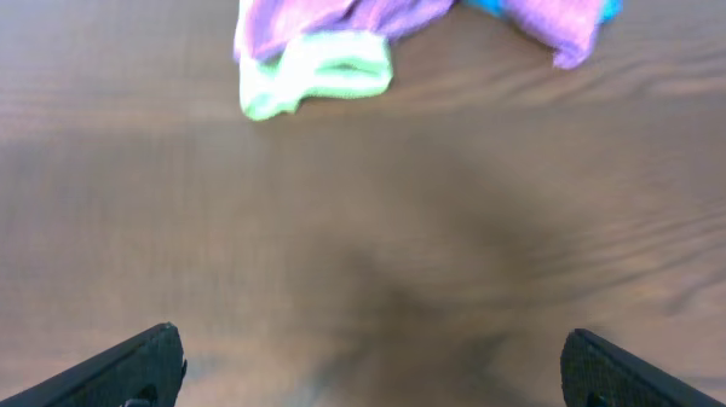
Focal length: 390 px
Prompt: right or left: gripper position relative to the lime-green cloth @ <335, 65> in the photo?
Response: Right

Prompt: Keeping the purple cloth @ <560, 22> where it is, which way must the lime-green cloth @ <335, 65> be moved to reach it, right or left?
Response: Right

